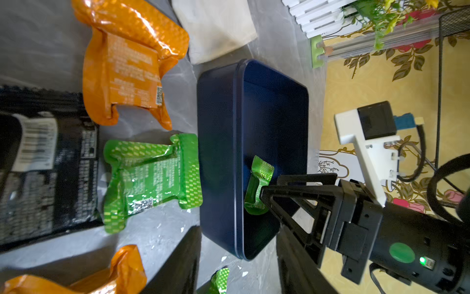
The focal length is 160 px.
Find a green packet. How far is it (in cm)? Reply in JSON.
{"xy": [154, 170], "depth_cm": 13.0}
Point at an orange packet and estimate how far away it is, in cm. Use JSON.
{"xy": [137, 45], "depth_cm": 11.7}
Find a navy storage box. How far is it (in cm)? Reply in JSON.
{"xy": [252, 102], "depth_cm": 24.7}
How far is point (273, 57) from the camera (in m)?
0.295
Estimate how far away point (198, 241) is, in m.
0.095
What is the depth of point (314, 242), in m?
0.149
